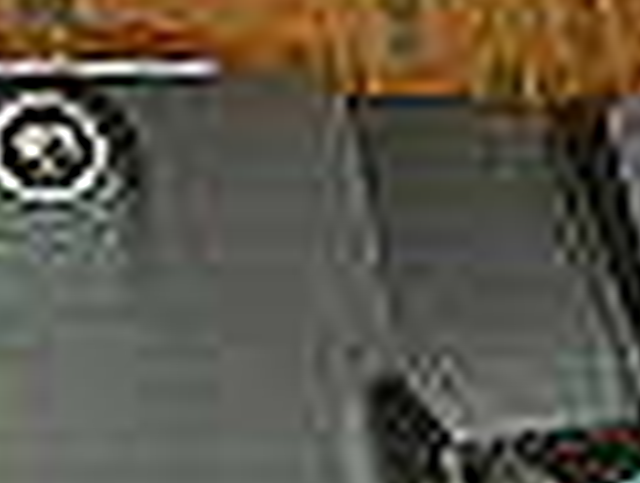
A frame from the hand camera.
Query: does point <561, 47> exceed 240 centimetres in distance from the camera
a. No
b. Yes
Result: a
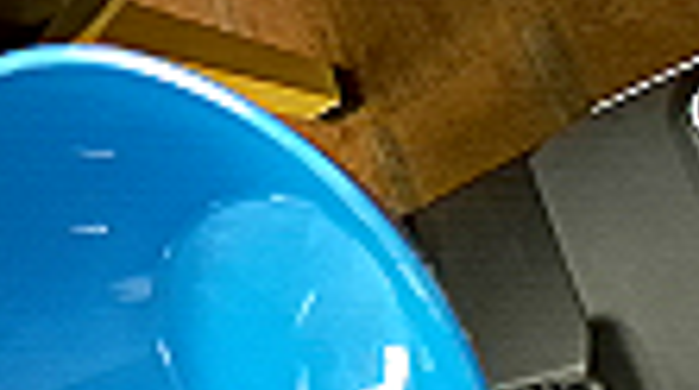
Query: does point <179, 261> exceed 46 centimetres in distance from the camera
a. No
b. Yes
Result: a
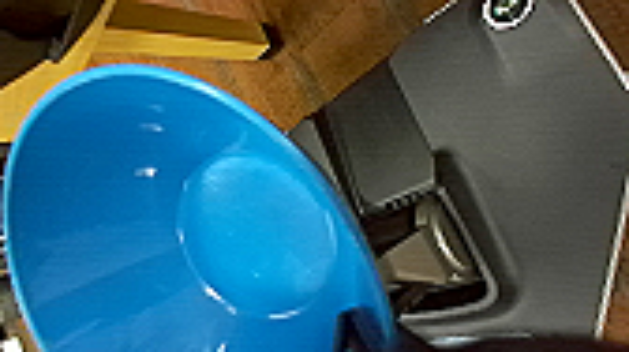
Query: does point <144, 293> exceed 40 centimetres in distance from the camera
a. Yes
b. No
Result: b
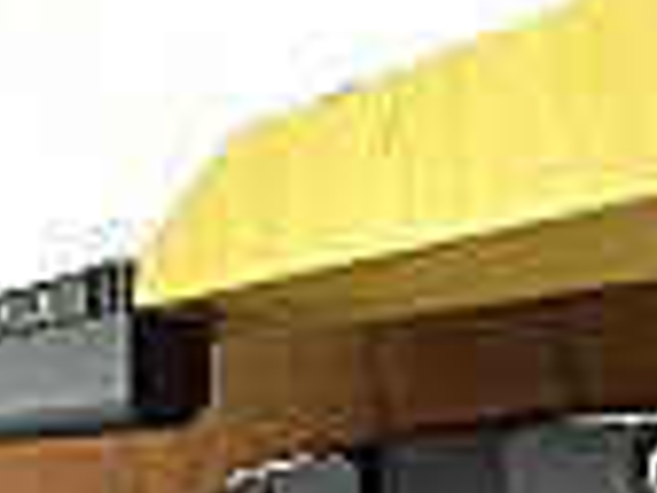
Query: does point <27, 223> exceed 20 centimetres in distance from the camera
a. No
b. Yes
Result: b
